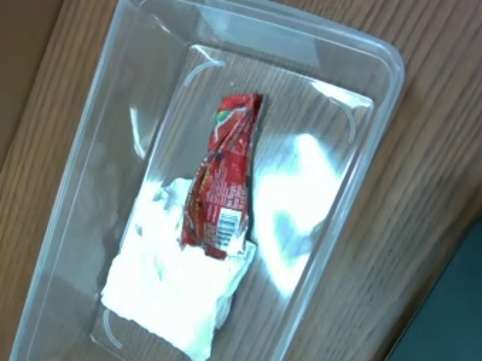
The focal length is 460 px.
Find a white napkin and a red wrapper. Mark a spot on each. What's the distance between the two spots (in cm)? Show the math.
White napkin: at (171, 286), depth ≈ 38.9 cm
Red wrapper: at (215, 223), depth ≈ 35.6 cm
Difference across the image ≈ 6.2 cm
Depth difference = 38.9 - 35.6 = 3.3 cm
Total distance = √(difference across the image² + depth difference²) = √(6.2² + 3.3²) = 7.0 cm
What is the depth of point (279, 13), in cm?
26.7
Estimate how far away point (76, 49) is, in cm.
43.3
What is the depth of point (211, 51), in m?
0.380
